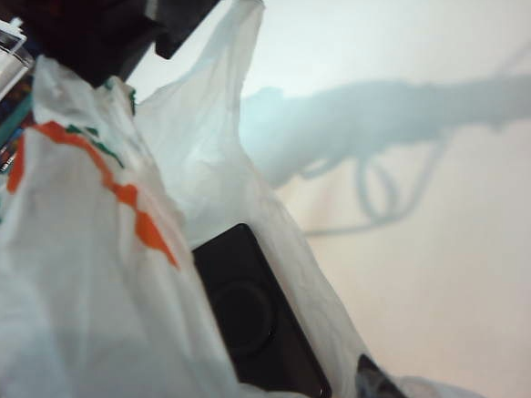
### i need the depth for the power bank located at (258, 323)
That's 11.4 in.

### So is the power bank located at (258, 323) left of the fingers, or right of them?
That's right.

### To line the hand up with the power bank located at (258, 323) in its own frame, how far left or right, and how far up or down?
Go 0.6 in right and 5.3 in down.

